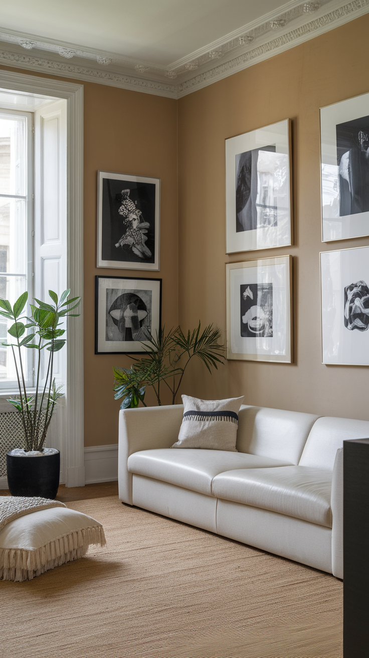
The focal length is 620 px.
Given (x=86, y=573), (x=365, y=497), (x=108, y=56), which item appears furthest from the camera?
(x=108, y=56)

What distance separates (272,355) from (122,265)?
1.64 m

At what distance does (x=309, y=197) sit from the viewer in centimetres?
447

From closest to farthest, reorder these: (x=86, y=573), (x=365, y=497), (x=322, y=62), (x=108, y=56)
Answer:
(x=365, y=497) → (x=86, y=573) → (x=322, y=62) → (x=108, y=56)

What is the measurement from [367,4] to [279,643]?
3.76 meters

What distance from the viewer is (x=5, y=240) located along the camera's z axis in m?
5.44

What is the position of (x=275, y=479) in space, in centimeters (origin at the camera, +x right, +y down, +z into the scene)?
(50, 83, 340)

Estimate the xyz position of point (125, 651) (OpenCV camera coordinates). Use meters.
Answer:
(-0.22, 1.20, 2.32)

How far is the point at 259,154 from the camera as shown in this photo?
16.1 feet

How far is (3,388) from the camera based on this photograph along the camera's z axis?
5.33 m

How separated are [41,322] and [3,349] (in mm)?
782

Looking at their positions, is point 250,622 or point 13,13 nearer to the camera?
point 250,622

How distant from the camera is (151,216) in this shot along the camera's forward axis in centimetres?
571

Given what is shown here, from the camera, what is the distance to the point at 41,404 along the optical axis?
4.71m

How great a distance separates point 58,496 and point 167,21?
147 inches

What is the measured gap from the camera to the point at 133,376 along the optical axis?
5.16 m

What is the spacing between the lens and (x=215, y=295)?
546 centimetres

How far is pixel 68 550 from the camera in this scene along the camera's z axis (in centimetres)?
325

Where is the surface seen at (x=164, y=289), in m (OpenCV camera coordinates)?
(-0.19, -0.37, 5.84)

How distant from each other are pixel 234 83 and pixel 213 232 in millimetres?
1252

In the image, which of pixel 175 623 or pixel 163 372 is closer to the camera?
pixel 175 623

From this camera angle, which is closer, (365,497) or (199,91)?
(365,497)

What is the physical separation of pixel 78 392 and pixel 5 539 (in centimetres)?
222
